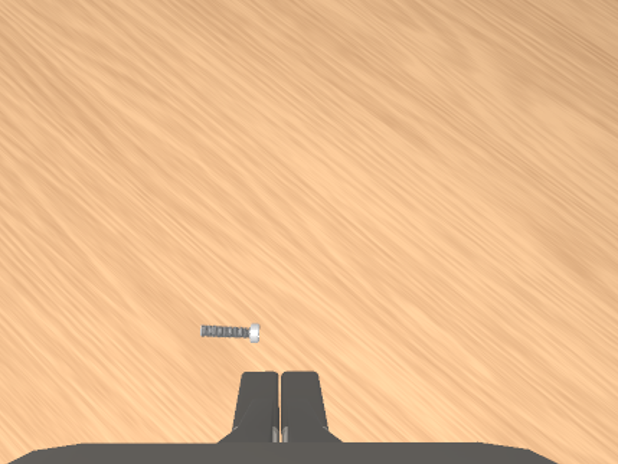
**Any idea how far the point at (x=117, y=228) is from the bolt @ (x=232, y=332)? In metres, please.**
Roughly 0.111m in a straight line.

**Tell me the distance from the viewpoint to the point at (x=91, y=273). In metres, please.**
That's 0.347m.

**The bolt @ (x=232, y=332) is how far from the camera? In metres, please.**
0.329m from the camera.

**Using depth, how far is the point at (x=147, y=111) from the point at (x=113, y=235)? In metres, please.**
It comes to 0.101m.

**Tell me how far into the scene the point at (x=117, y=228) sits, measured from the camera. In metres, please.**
I'd estimate 0.360m.

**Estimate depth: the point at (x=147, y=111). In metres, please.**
The depth is 0.397m.

